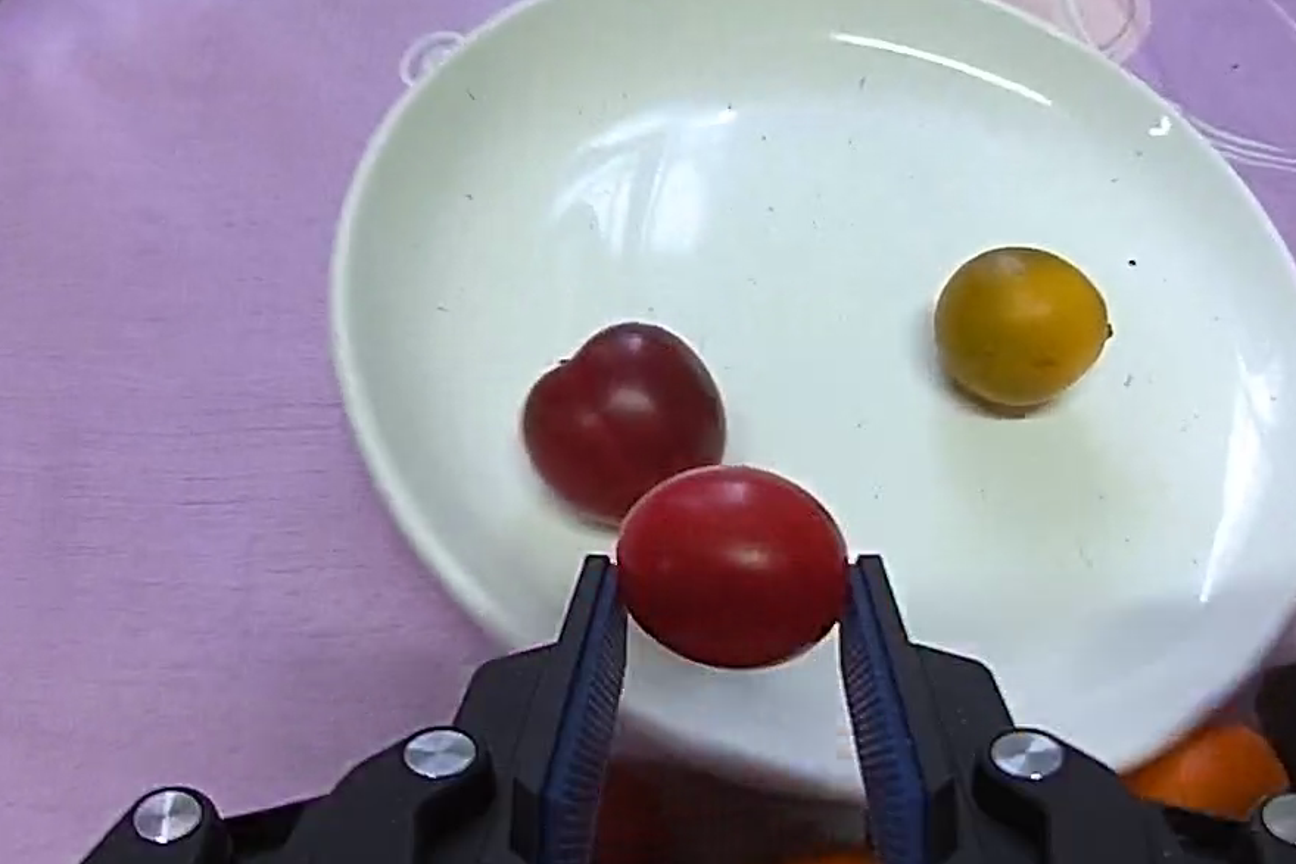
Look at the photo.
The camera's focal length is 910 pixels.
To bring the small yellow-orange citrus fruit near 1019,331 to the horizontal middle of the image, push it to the left.
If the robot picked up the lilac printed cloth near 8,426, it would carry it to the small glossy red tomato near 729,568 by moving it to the right in the frame.
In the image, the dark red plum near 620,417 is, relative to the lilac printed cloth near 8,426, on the right.
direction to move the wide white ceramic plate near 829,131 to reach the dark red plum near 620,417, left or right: left
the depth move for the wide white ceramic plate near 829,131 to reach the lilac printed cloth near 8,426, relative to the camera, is closer
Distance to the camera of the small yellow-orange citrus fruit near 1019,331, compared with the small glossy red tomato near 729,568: farther.
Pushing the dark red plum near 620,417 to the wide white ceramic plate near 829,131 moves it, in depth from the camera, farther
